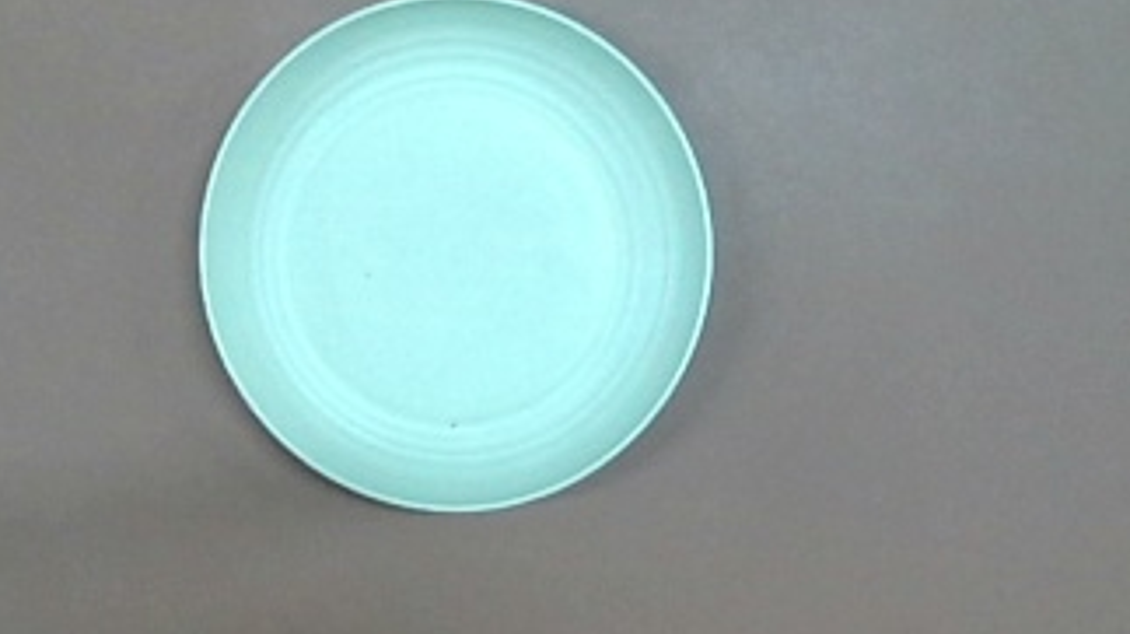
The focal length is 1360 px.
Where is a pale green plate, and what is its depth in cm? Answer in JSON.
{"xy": [456, 215], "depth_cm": 60.7}
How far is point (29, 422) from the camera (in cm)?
62.2
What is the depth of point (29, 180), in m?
0.605
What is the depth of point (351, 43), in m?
0.586
